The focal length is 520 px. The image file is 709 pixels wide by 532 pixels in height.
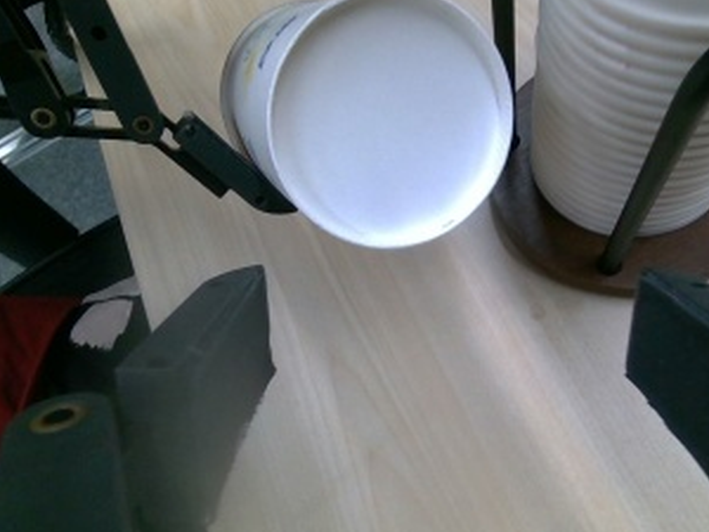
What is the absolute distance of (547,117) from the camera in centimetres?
15.3

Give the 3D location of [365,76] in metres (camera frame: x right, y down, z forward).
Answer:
(0.002, -0.038, 0.105)

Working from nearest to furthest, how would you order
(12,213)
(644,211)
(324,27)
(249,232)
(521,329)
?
(324,27), (644,211), (521,329), (249,232), (12,213)

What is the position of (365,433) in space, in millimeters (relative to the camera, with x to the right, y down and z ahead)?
(4, 64, 195)

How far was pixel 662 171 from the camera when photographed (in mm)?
108

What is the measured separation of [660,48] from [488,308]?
4.52 inches

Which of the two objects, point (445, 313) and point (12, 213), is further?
point (12, 213)

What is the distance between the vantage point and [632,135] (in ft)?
0.417

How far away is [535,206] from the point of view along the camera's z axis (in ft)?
0.628

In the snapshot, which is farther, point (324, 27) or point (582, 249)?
point (582, 249)

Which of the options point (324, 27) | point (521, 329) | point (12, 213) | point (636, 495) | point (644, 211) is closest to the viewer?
point (324, 27)

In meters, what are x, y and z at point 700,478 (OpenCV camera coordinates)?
(0.113, 0.070, 0.157)

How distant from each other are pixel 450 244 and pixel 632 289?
0.233 ft

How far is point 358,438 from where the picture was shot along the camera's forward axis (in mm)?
195

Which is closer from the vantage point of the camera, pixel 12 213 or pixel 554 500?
pixel 554 500

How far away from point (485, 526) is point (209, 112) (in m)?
0.229

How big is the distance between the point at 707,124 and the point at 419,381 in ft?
0.416

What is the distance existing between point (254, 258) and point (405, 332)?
0.254ft

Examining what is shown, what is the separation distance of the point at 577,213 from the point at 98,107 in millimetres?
153

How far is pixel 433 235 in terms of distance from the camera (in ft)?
0.375

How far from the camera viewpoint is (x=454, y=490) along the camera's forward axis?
0.179m

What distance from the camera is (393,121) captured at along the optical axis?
0.358 ft

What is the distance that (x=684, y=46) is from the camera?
97mm
